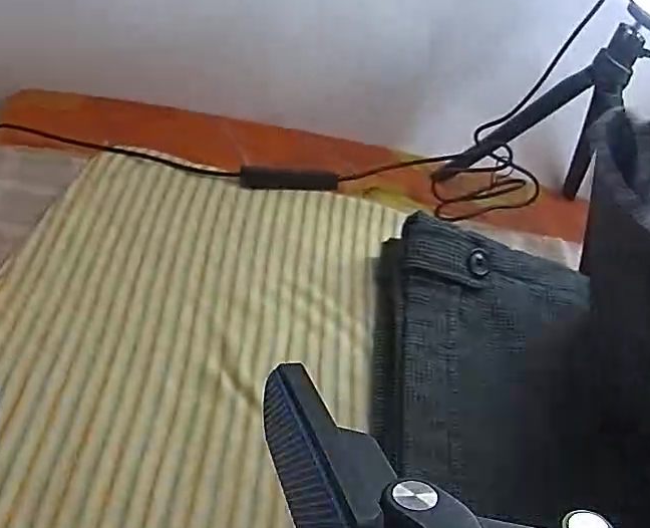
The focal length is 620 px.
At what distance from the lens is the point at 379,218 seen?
426 millimetres

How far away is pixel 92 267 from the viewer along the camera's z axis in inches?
12.59

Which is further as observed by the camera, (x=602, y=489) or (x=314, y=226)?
(x=314, y=226)

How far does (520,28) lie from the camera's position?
453mm

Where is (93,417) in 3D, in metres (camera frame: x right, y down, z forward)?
(-0.100, 0.070, 0.257)

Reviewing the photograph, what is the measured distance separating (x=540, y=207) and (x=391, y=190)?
0.16 meters

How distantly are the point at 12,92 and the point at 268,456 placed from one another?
36.5cm

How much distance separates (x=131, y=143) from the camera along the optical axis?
0.42 m

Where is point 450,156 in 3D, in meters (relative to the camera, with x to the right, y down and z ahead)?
(0.113, -0.090, 0.527)

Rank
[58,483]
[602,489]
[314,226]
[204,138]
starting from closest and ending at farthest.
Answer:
[58,483], [602,489], [314,226], [204,138]

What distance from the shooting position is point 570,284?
0.40 meters

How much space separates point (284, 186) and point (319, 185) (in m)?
0.03

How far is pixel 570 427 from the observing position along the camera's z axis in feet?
1.01

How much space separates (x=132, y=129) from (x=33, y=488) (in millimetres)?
287

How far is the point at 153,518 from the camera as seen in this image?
23.5cm

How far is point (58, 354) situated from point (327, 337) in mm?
142

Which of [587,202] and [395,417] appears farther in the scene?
[587,202]

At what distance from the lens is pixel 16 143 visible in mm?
388

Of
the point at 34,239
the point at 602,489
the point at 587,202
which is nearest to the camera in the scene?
the point at 602,489

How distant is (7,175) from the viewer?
35.4 centimetres

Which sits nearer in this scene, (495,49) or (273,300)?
(273,300)

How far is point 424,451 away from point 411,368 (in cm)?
4.9

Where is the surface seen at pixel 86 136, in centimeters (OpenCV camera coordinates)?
(-16.9, -9.2, 41.2)
